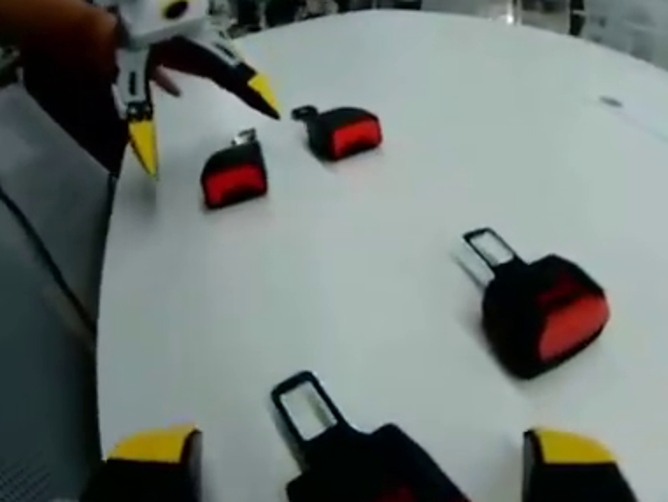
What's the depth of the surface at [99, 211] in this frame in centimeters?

Around 33.7 centimeters.

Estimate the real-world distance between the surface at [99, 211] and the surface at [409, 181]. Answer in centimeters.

Around 31.3 centimeters.

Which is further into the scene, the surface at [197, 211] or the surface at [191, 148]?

The surface at [191, 148].

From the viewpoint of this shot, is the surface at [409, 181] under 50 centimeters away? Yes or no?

Yes.

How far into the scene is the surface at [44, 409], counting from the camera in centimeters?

Around 14.0 centimeters.

